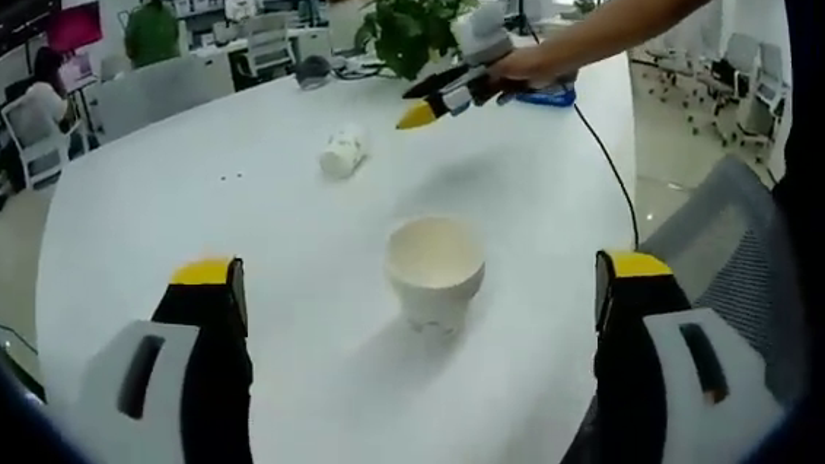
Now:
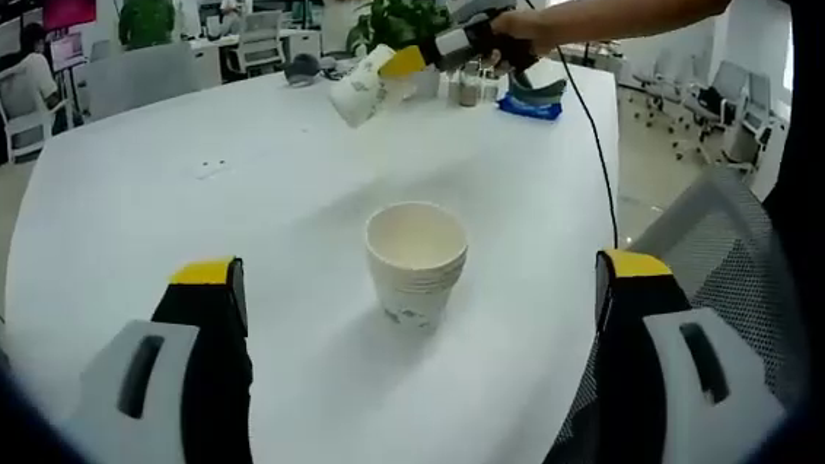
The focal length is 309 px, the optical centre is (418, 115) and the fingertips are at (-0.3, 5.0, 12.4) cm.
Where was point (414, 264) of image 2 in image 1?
[435, 282]
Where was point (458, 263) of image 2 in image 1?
[477, 278]
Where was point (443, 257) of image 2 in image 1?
[462, 274]
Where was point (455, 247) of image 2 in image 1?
[473, 263]
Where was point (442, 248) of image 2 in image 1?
[460, 265]
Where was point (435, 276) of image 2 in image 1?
[455, 291]
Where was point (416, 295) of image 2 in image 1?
[438, 306]
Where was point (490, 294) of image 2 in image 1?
[510, 297]
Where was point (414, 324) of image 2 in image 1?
[437, 333]
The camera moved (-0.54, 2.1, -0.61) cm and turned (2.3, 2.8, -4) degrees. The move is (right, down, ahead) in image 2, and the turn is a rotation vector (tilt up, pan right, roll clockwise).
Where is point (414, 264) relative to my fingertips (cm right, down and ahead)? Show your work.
Same point in image 1: (435, 282)
Lens distortion: too large to triangulate
Estimated depth ≈ 20.1 cm
Right of the camera ≈ -0.2 cm
Down from the camera ≈ 10.6 cm
Offset = (right, down, depth) - fingertips = (-0.2, 10.6, 20.1) - (-0.3, 5.0, 12.4) = (0.1, 5.6, 7.7) cm
If I closed now, would that point be between the fingertips? no
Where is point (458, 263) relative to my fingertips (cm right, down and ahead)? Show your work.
Same point in image 1: (477, 278)
Lens distortion: too large to triangulate
Estimated depth ≈ 19.0 cm
Right of the camera ≈ 2.7 cm
Down from the camera ≈ 10.0 cm
Offset = (right, down, depth) - fingertips = (2.7, 10.0, 19.0) - (-0.3, 5.0, 12.4) = (3.0, 5.0, 6.6) cm
If I closed now, would that point be between the fingertips? no
